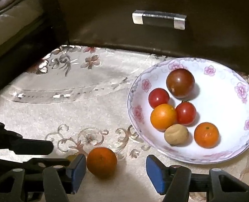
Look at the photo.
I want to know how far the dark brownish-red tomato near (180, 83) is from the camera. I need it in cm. 24.4 cm
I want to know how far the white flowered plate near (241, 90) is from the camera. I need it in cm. 23.4 cm
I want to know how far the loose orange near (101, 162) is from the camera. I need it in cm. 19.5 cm
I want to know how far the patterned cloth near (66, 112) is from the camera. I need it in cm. 28.4 cm
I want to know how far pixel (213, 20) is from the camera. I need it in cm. 25.1 cm
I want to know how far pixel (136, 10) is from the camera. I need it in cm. 29.8 cm
